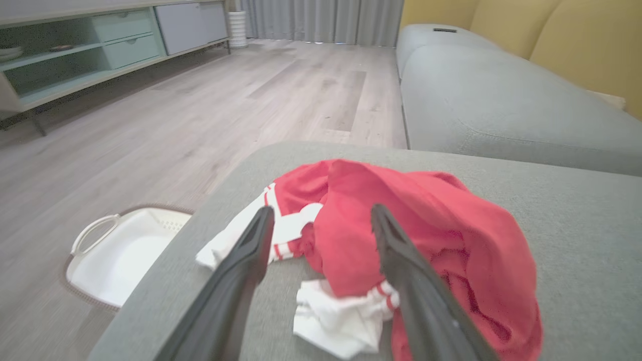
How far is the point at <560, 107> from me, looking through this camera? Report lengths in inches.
23.2

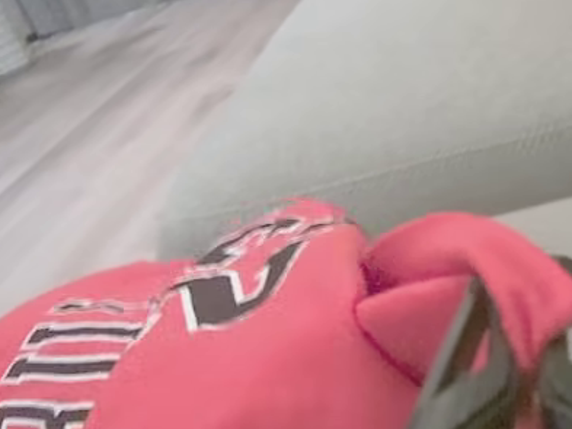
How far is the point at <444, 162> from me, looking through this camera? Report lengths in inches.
20.5

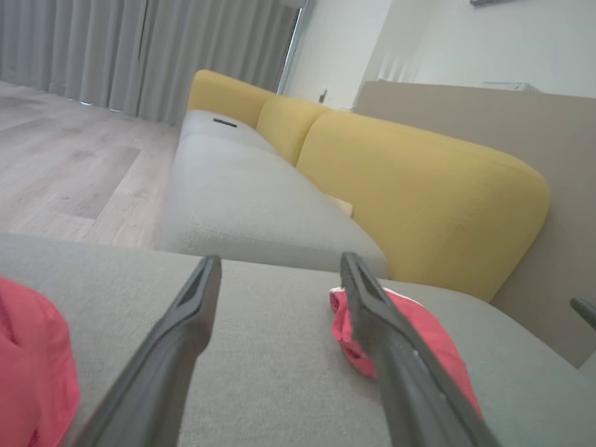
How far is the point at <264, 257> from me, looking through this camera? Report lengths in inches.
25.9

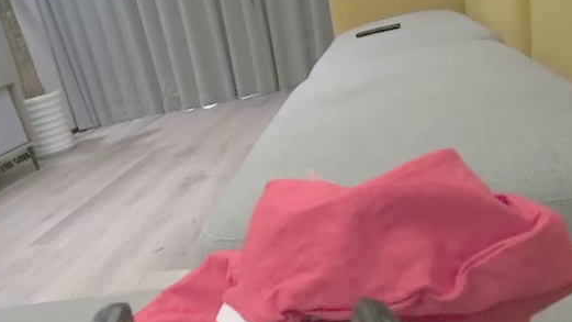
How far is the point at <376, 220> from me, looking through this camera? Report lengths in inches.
7.9

